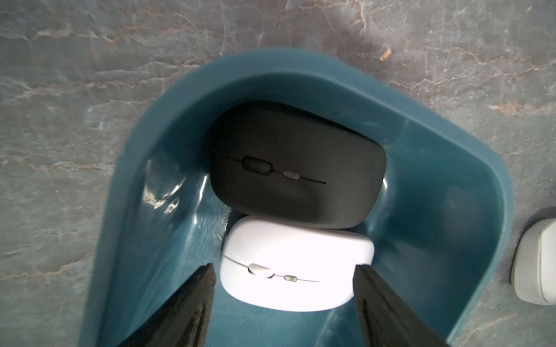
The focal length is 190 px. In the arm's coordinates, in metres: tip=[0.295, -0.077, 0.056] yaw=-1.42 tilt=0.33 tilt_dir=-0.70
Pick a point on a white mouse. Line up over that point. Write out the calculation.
White mouse: pixel (295, 254)
Where the gripper would land: (271, 249)
Gap right in the image ≈ 0.015 m
Gap up in the image ≈ -0.004 m
Image right, in the arm's axes = (cos(yaw), sin(yaw)) = (cos(-1.42), sin(-1.42)) = (0.150, -0.989)
Image up, in the arm's axes = (-sin(yaw), cos(yaw)) = (0.989, 0.150)
Move = gap right × image right + gap up × image up = 0.015 × (0.150, -0.989) + (-0.004) × (0.989, 0.150) = (-0.002, -0.015) m
Target = tip + move = (0.295, -0.077) + (-0.002, -0.015) = (0.293, -0.092) m
Distance to move = √((-0.002)² + (-0.015)²) = 0.015 m
Lined up before moving (within 0.02 m)? 0.015 < 0.02, so yes
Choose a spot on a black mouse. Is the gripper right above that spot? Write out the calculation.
Black mouse: pixel (298, 168)
Where the gripper would land: (271, 249)
Gap right in the image ≈ 0.015 m
Gap up in the image ≈ 0.046 m
Image right, in the arm's axes = (cos(yaw), sin(yaw)) = (cos(-1.42), sin(-1.42)) = (0.150, -0.989)
Image up, in the arm's axes = (-sin(yaw), cos(yaw)) = (0.989, 0.150)
Move = gap right × image right + gap up × image up = 0.015 × (0.150, -0.989) + 0.046 × (0.989, 0.150) = (0.048, -0.008) m
Target = tip + move = (0.295, -0.077) + (0.048, -0.008) = (0.343, -0.085) m
Distance to move = √(0.048² + (-0.008)²) = 0.049 m
Lined up (within 0.02 m)? 0.049 ≥ 0.02, so no
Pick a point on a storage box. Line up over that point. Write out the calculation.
Storage box: pixel (436, 168)
Where the gripper would land: (271, 249)
Gap right in the image ≈ 0.085 m
Gap up in the image ≈ 0.047 m
Image right, in the arm's axes = (cos(yaw), sin(yaw)) = (cos(-1.42), sin(-1.42)) = (0.150, -0.989)
Image up, in the arm's axes = (-sin(yaw), cos(yaw)) = (0.989, 0.150)
Move = gap right × image right + gap up × image up = 0.085 × (0.150, -0.989) + 0.047 × (0.989, 0.150) = (0.059, -0.077) m
Target = tip + move = (0.295, -0.077) + (0.059, -0.077) = (0.354, -0.154) m
Distance to move = √(0.059² + (-0.077)²) = 0.097 m
Lined up before moving (within 0.02 m)? 0.097 ≥ 0.02, so no
